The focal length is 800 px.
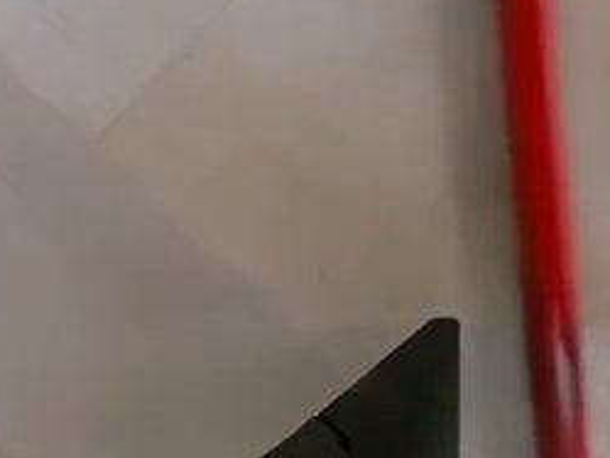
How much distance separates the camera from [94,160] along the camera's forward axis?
0.117 metres

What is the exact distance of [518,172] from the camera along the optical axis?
105 millimetres

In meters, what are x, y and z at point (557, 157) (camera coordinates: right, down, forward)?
(0.034, -0.010, 0.104)

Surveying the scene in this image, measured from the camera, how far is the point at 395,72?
10.6cm

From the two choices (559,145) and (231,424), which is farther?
(231,424)

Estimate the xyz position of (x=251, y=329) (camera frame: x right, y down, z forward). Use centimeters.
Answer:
(-0.7, 1.5, 12.1)

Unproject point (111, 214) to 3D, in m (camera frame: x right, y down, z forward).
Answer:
(-0.026, -0.002, 0.119)

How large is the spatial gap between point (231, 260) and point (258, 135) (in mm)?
19

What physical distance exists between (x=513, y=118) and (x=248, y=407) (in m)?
0.059

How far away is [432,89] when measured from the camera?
4.16 inches

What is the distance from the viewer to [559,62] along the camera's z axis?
0.332ft

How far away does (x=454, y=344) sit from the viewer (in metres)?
0.096

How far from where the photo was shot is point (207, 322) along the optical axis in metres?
0.122

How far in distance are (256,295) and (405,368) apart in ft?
0.120

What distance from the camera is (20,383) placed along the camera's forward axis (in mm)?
130

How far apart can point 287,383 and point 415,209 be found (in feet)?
0.109

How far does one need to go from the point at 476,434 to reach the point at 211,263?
0.154 ft

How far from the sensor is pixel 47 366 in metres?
0.128

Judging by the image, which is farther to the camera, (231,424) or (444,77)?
(231,424)
